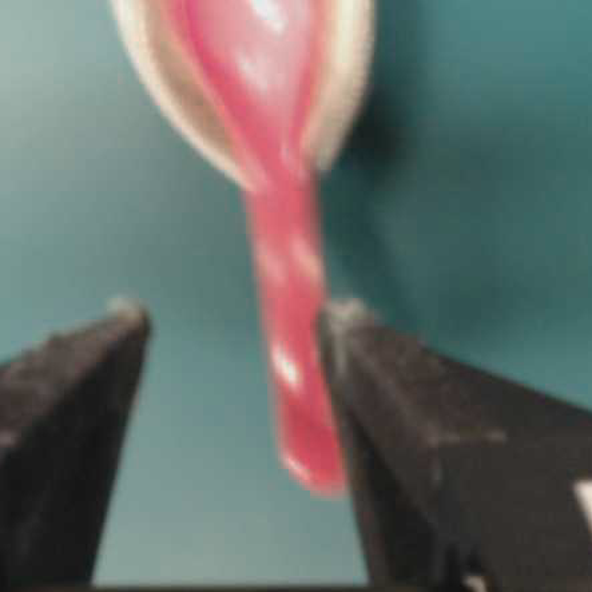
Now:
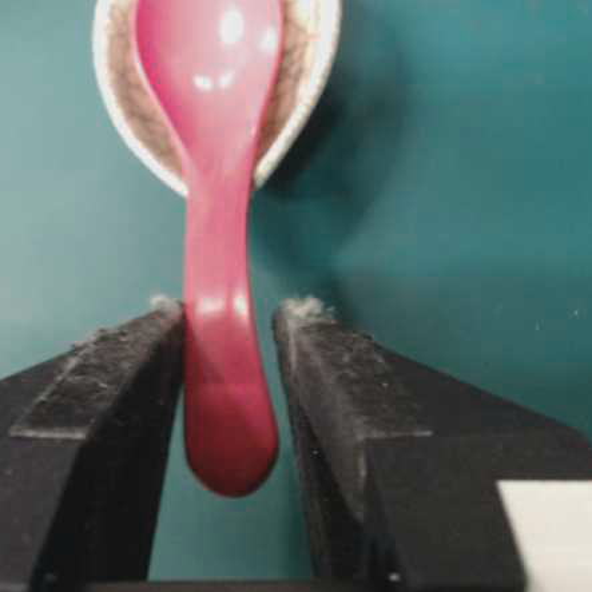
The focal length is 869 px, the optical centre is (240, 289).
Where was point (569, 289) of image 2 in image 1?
[585, 227]
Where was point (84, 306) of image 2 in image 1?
[151, 263]
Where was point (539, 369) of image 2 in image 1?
[560, 301]
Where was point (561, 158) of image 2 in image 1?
[577, 96]
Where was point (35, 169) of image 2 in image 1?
[73, 123]
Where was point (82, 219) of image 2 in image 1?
[131, 176]
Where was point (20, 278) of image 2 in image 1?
[84, 239]
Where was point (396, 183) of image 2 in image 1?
[425, 128]
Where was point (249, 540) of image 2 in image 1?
hidden
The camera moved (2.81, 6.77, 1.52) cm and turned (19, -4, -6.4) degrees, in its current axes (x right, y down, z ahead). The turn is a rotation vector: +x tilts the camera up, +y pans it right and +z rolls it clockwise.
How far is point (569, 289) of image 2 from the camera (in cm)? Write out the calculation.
Same point in image 1: (585, 227)
Lens distortion: small
Corrected for the turn = (585, 227) rotated by (-19, 4, 6.4) degrees = (662, 569)
Disparity in y = 569 − 289 = 280 px
Pixels from centre = 569 − 289 = 280 px
Depth = (focal length × move down − pixels from centre × move ahead) / disparity = (869 × 6.77 − 280 × 1.52) / 280 = (5883.13 − 425.6) / 280 = 5457.53 / 280 = 19.5 cm
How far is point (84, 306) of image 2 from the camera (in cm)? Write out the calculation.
Same point in image 1: (151, 263)
Lens distortion: small
Corrected for the turn = (151, 263) rotated by (-19, 4, 6.4) degrees = (197, 551)
Disparity in y = 551 − 306 = 245 px
Pixels from centre = 551 − 289 = 262 px
Depth = (focal length × move down − pixels from centre × move ahead) / disparity = (869 × 6.77 − 262 × 1.52) / 245 = (5883.13 − 398.24) / 245 = 5484.89 / 245 = 22.4 cm
